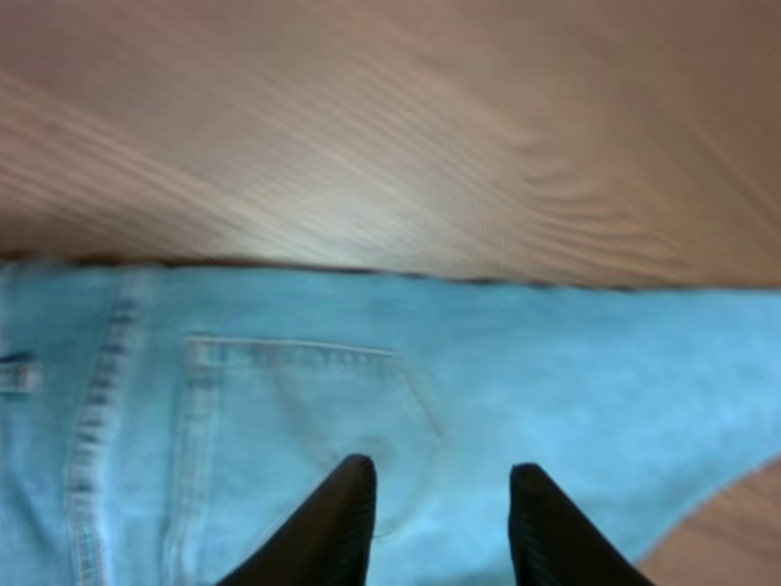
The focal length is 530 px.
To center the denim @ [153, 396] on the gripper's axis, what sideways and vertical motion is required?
Left 14.2 cm, down 8.5 cm
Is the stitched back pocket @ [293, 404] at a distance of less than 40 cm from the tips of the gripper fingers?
Yes
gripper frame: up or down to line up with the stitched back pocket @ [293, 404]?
Down
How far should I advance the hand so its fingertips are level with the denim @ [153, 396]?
13.7 cm
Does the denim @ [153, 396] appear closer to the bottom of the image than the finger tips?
No
